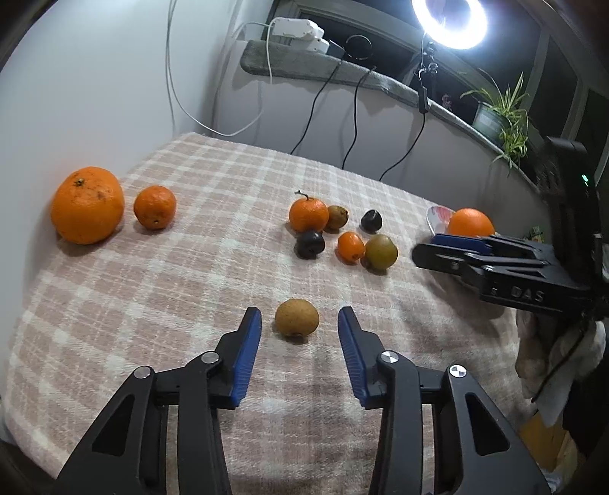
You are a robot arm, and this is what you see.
depth to pixel x=436, y=368: 15 cm
lens-to-pixel x=453, y=283 distance: 24 cm
measured distance pixel x=288, y=443 to pixel x=233, y=445: 3 cm
real distance pixel x=453, y=283 to pixel x=413, y=230: 9 cm
pixel x=288, y=443 depth from viewpoint: 9 cm
